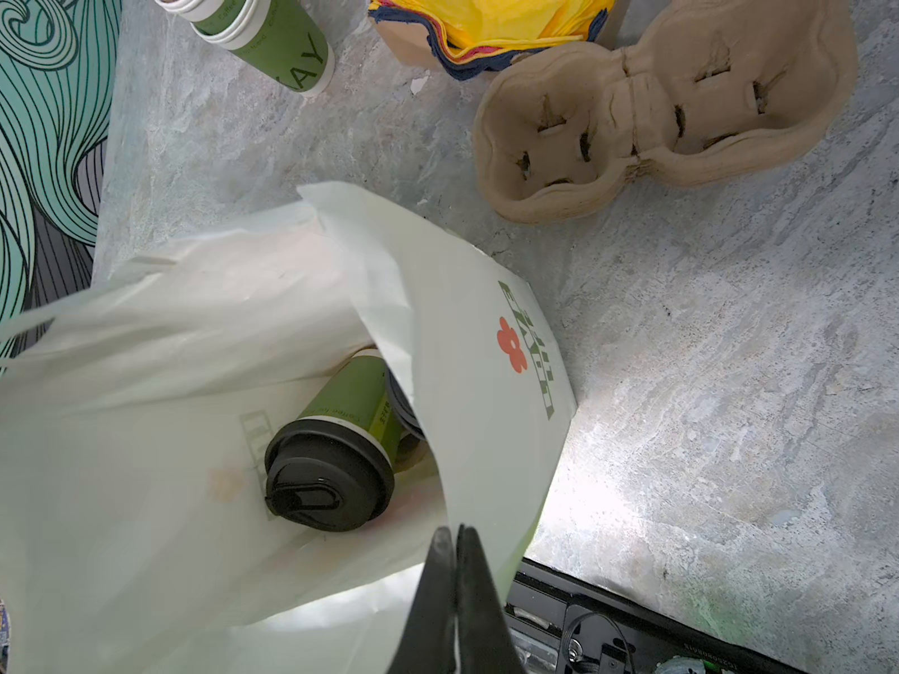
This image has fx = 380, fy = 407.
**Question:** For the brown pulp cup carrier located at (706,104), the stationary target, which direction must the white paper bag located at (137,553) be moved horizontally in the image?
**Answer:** right

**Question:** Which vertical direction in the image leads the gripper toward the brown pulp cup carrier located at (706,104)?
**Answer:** up

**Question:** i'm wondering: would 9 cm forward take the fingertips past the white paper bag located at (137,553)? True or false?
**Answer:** true

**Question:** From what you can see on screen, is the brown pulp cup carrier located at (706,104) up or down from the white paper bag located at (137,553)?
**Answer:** up

